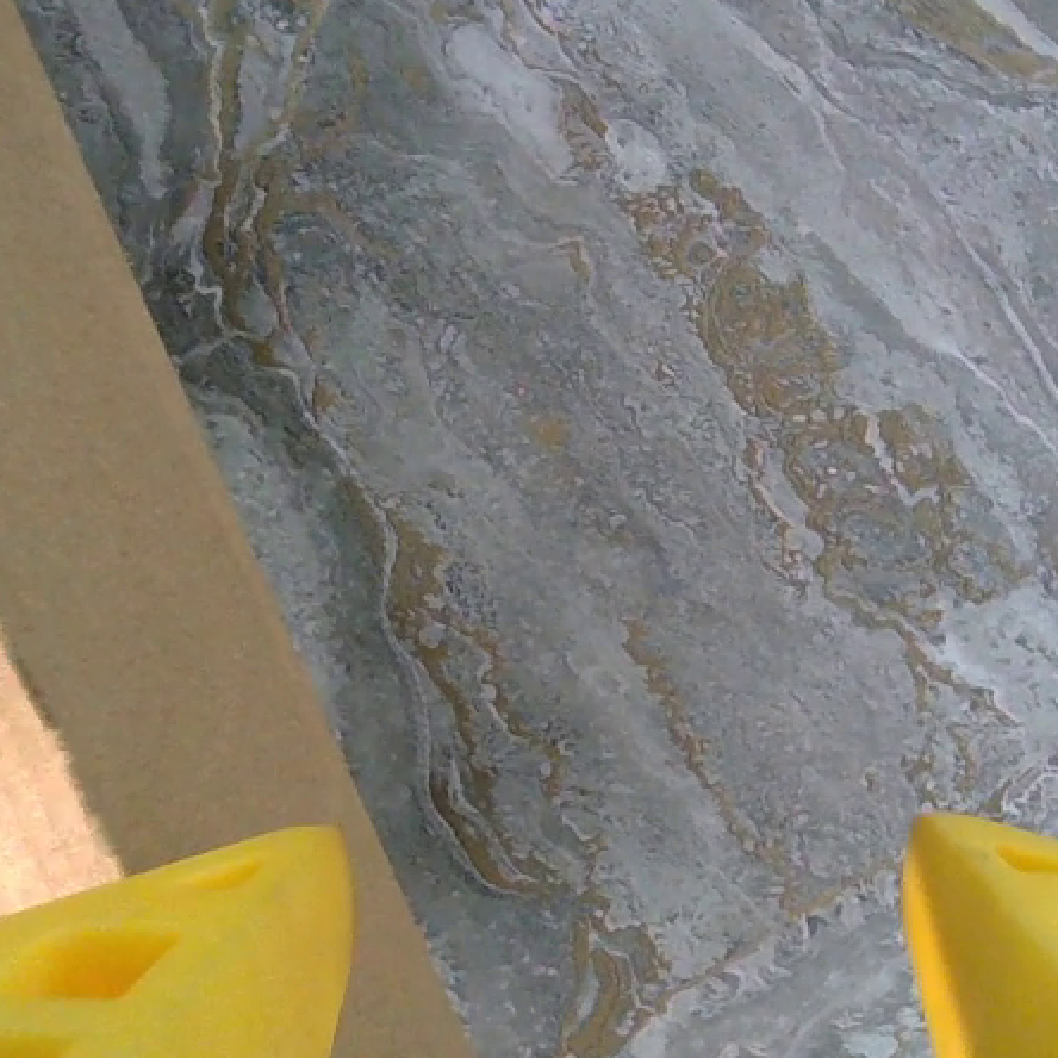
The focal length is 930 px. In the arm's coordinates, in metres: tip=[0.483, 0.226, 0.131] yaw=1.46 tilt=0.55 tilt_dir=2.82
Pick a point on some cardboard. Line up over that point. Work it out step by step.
Cardboard: pixel (27, 380)
Where the gripper would land: (564, 729)
Gap right in the picture ~ -0.069 m
Gap up in the picture ~ 0.054 m
Picture right, in the arm's axes = (cos(yaw), sin(yaw)) = (cos(1.46), sin(1.46)) = (0.111, 0.994)
Picture up, in the arm's axes = (-sin(yaw), cos(yaw)) = (-0.994, 0.111)
Move = gap right * picture right + gap up * picture up = -0.069 * (0.111, 0.994) + 0.054 * (-0.994, 0.111) = (-0.061, -0.063) m
Goal = tip + move = (0.483, 0.226) + (-0.061, -0.063) = (0.422, 0.163) m
Distance to move = sqrt((-0.061)**2 + (-0.063)**2) = 0.088 m
Lined up before moving (within 0.02 m)? 0.088 >= 0.02, so no
